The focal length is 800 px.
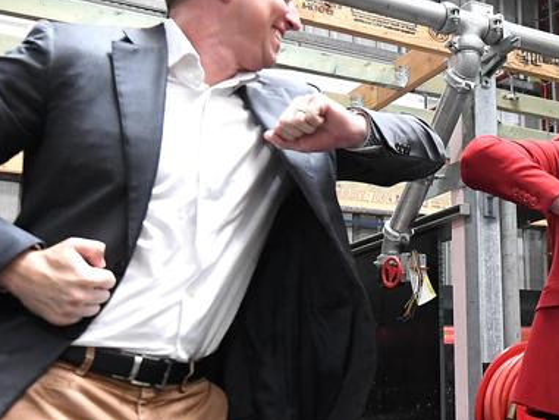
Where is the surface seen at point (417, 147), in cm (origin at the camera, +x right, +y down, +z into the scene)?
(24, -11, 139)

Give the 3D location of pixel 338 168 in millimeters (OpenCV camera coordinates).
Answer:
(103, -73, 1409)

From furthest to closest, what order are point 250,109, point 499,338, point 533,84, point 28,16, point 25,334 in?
point 533,84
point 28,16
point 499,338
point 250,109
point 25,334

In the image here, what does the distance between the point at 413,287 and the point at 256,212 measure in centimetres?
156

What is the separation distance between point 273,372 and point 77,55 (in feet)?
1.86

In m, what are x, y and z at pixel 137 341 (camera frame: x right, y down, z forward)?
(-0.20, 0.18, 1.11)

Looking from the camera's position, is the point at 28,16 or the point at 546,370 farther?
the point at 28,16

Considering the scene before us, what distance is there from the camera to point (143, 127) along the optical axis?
1.16 metres

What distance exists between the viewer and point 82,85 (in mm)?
1157

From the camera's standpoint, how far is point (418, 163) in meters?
1.40

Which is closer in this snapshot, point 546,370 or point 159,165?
point 159,165

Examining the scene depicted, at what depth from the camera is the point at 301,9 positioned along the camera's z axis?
349cm

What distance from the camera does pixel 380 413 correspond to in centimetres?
305

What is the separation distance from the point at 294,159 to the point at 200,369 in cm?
35

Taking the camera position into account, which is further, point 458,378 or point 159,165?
point 458,378

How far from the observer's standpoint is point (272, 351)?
1299 mm

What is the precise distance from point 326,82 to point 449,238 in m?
3.09

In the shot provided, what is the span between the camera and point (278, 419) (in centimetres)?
127

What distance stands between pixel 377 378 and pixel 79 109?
2.25 meters

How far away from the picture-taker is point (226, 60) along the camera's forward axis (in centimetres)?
135

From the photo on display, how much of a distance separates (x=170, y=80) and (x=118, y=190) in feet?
0.80

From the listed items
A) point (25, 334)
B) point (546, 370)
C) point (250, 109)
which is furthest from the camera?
point (546, 370)

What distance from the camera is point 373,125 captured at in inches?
52.9
